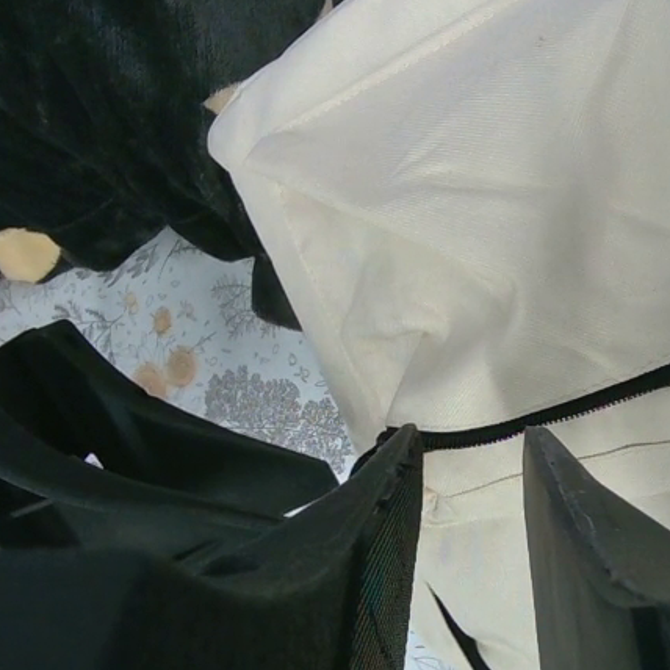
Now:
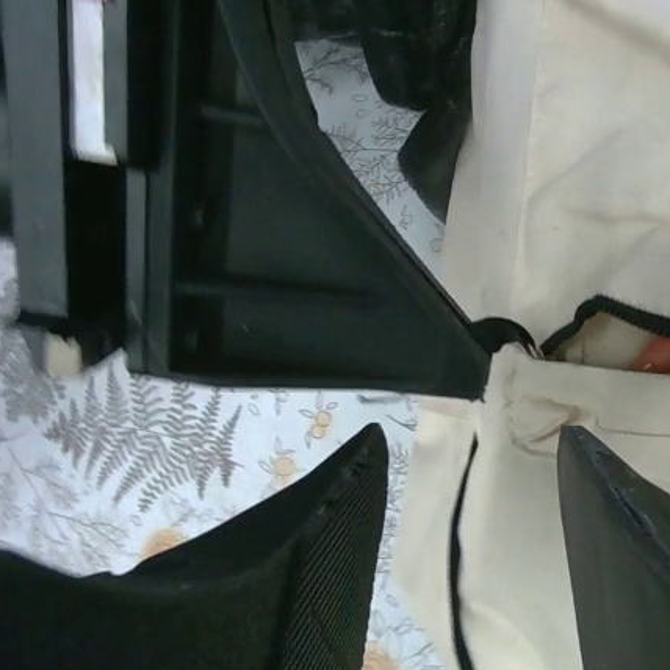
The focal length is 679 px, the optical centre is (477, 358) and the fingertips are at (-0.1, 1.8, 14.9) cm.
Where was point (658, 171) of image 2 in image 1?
[399, 296]
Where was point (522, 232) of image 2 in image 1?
[349, 362]
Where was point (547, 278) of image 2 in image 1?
[385, 389]
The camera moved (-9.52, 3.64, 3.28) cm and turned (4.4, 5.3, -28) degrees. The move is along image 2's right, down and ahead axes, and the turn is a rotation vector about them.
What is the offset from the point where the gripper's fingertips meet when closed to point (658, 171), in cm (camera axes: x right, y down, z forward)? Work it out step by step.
Same point in image 1: (399, 296)
Lens distortion: small
Without the rotation = (399, 296) rotated by (-4.4, -5.3, 28) degrees = (364, 301)
Disparity in x = 364 − 658 = -294 px
Pixels from centre = 364 − 477 = -113 px
Depth = (focal length × move right − pixels from centre × move ahead) / disparity = (679 × (-9.52) − (-113) × 3.28) / (-294) = (-6464.08 − (-370.64)) / (-294) = -6093.44 / (-294) = 20.7 cm
Right of the camera = (x − centre x) × depth / focal length = (658 − 477) × 20.7 / 679 = 5.5 cm
Down from the camera = (y − centre y) × depth / focal length = (171 − 358) × 20.7 / 679 = -5.7 cm
From the fingertips = (right, down, depth) − fingertips = (5.5, -5.7, 20.7) − (-0.1, 1.8, 14.9) = (5.6, -7.5, 5.8) cm
If I closed now, would that point be between the fingertips? no
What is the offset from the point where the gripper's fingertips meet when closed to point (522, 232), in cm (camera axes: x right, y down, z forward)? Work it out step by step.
Same point in image 1: (349, 362)
Lens distortion: small
Without the rotation = (349, 362) rotated by (-4.4, -5.3, 28) degrees = (286, 336)
Disparity in x = 286 − 522 = -236 px
Pixels from centre = 286 − 477 = -191 px
Depth = (focal length × move right − pixels from centre × move ahead) / disparity = (679 × (-9.52) − (-191) × 3.28) / (-236) = (-6464.08 − (-626.48)) / (-236) = -5837.6 / (-236) = 24.7 cm
Right of the camera = (x − centre x) × depth / focal length = (522 − 477) × 24.7 / 679 = 1.6 cm
Down from the camera = (y − centre y) × depth / focal length = (232 − 358) × 24.7 / 679 = -4.6 cm
From the fingertips = (right, down, depth) − fingertips = (1.6, -4.6, 24.7) − (-0.1, 1.8, 14.9) = (1.7, -6.4, 9.8) cm
If I closed now, would that point be between the fingertips? no
